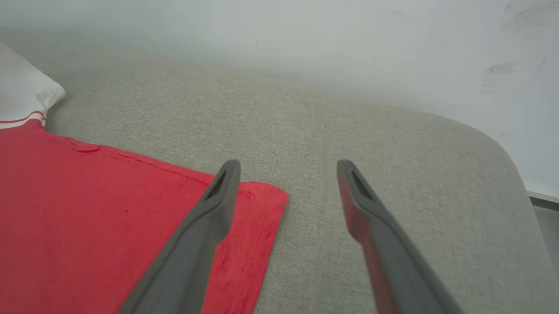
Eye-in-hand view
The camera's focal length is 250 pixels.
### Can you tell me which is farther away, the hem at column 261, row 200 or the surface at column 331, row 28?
The surface at column 331, row 28

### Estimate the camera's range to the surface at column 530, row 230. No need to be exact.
10 in

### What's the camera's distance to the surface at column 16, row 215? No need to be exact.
9 in

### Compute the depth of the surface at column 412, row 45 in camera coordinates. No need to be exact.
16 in

